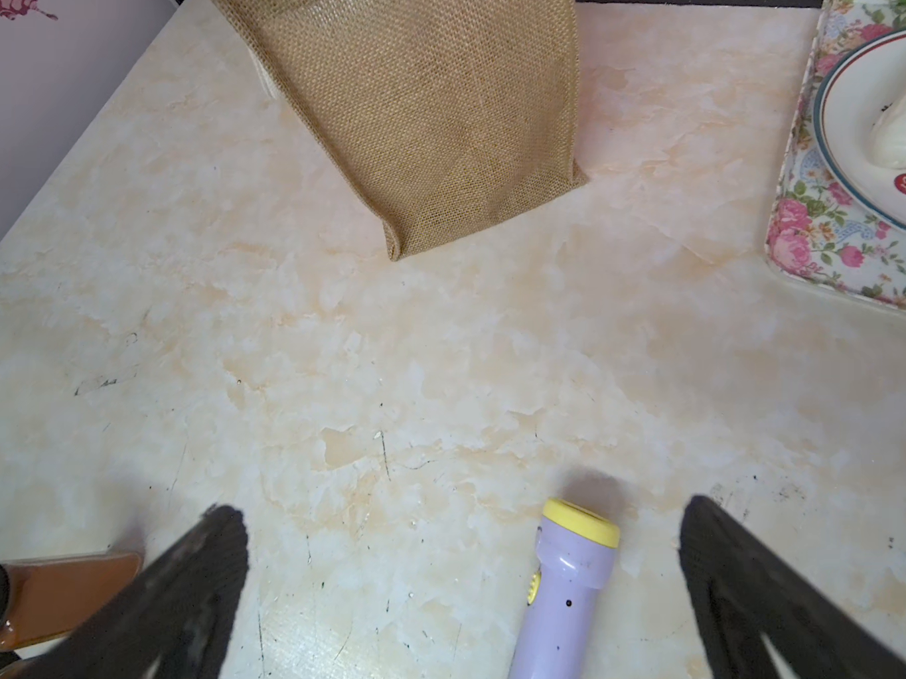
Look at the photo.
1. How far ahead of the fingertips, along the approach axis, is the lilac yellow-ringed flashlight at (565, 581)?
3.6 inches
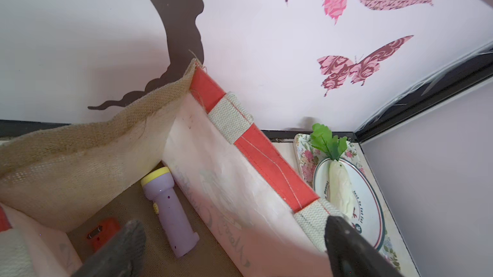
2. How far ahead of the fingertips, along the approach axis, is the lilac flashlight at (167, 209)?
6.2 inches
